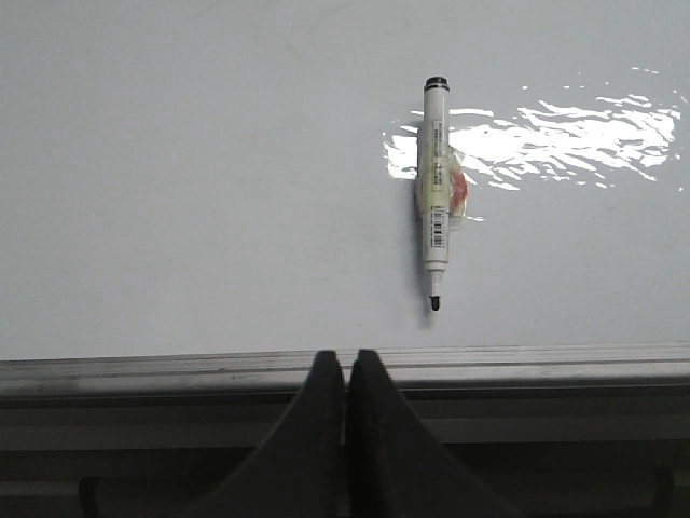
Input: Please report the distance between the lens and the point at (343, 98). Reply in plain English.
Output: Judging by eye, the point at (343, 98) is 35.2cm from the camera.
Input: What's the z-distance of the white marker at pixel (433, 206) from the camera? Reply in plain English.
Output: Along the camera's viewing axis, the white marker at pixel (433, 206) is 30.1cm out.
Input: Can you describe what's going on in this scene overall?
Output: A white marker with black ends lies on a smooth, pale surface, on top of or in front of a small yellowish and red object. Light glints off the surface to the right in broken white streaks. Dark gripper parts reach in from the bottom, in front of a metallic-looking edge.
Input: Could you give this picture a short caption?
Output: Marker on a pale surface
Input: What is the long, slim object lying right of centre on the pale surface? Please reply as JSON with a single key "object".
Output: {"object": "marker pen"}
